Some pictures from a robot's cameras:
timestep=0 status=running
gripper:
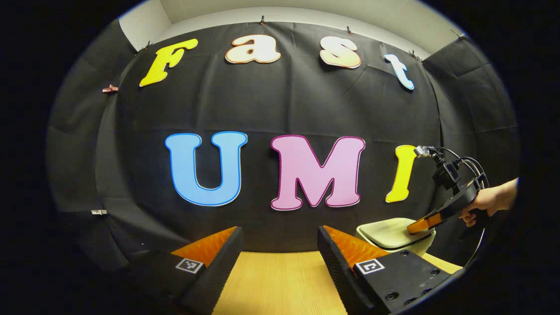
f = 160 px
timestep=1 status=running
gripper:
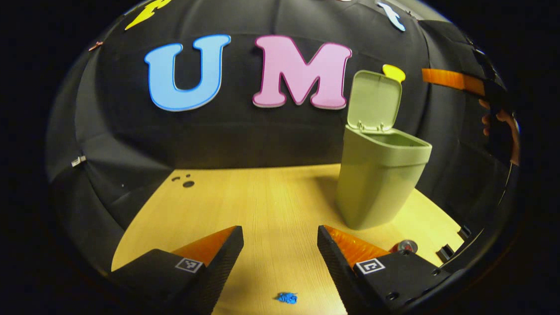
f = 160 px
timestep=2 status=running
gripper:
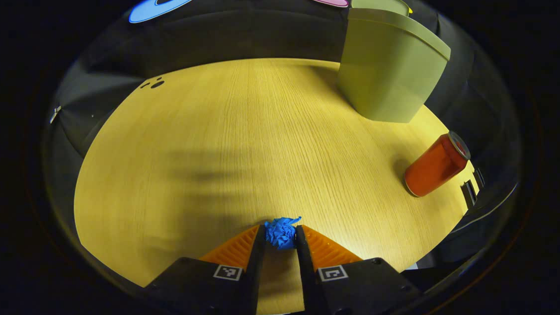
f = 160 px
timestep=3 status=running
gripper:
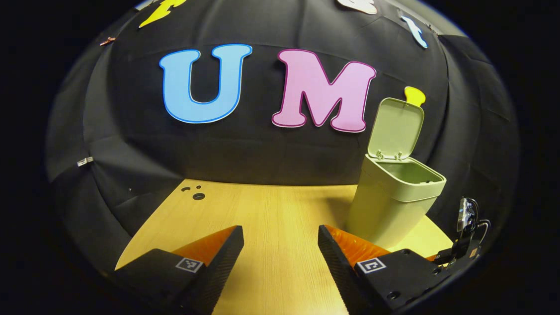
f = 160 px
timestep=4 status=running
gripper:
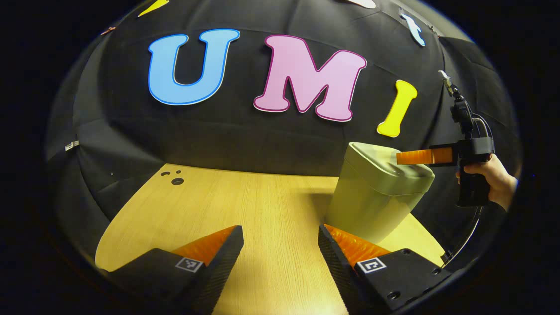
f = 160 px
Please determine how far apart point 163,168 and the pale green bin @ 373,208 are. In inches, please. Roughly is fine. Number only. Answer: 31
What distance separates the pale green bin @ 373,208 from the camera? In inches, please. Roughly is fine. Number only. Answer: 11
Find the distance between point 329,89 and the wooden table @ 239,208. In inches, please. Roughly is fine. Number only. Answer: 21
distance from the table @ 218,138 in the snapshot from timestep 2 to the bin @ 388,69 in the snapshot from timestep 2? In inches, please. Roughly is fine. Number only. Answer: 12
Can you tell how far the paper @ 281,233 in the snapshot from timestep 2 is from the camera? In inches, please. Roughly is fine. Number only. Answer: 5
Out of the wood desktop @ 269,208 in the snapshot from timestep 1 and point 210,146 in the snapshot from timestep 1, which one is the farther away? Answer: point 210,146 in the snapshot from timestep 1
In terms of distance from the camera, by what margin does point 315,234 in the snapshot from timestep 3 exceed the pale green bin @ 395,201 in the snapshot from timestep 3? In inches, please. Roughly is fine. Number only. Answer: 7
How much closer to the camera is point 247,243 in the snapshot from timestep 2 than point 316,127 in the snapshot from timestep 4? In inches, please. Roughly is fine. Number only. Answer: 17
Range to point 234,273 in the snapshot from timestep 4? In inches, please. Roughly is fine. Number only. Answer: 10
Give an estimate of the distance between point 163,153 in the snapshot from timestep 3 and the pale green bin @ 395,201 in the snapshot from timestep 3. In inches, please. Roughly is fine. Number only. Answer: 31
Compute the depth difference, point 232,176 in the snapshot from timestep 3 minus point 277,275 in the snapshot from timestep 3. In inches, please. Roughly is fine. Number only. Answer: 14
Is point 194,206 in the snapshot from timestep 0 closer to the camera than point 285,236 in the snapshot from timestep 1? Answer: No
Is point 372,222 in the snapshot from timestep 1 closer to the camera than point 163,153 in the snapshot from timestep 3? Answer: Yes
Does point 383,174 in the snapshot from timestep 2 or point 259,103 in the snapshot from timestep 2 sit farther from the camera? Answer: point 259,103 in the snapshot from timestep 2
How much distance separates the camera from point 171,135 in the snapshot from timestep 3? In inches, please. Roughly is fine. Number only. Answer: 20
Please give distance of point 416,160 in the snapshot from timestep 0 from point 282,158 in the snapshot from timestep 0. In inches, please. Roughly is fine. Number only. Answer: 26
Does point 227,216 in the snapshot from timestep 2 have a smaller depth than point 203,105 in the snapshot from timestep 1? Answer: Yes
